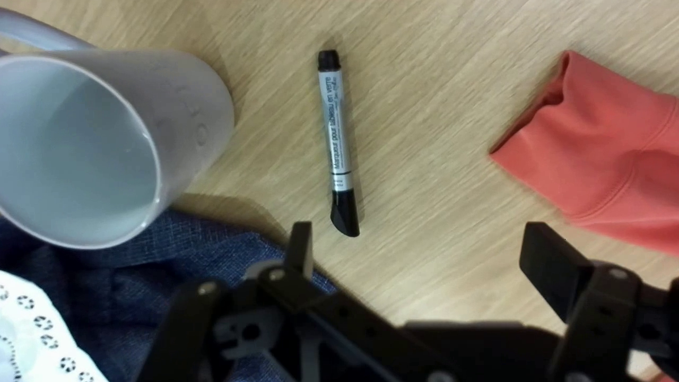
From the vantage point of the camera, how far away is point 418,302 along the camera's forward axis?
34.2 cm

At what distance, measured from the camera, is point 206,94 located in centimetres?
22.8

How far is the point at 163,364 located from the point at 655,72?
327 mm

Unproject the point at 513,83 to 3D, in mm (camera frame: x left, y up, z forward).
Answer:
(-118, 75, 269)

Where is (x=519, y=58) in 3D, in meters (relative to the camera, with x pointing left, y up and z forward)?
(-0.119, 0.090, 0.263)

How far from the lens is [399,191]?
0.30 metres

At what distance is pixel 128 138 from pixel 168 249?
0.09 meters

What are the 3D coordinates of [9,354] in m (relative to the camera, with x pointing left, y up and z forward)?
(0.230, -0.113, 0.270)

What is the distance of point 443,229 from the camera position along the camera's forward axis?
0.31 meters

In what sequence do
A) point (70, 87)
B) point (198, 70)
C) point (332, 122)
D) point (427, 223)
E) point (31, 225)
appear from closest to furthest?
point (31, 225) < point (70, 87) < point (198, 70) < point (332, 122) < point (427, 223)

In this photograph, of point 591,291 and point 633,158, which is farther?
point 633,158

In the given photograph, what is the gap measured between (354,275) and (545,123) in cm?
18.7

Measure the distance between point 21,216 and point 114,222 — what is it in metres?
0.04

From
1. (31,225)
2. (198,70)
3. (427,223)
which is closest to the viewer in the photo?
(31,225)

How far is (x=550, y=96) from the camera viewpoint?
0.26 meters

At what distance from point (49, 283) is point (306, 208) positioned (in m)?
0.19

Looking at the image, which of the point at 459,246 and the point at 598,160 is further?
the point at 459,246

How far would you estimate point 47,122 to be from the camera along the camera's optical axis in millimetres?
204

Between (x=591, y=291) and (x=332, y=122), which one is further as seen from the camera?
(x=332, y=122)

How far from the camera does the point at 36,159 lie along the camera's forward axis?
0.20 m

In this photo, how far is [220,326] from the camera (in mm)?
101

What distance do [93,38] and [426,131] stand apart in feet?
0.79

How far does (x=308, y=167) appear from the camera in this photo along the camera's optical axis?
300 mm
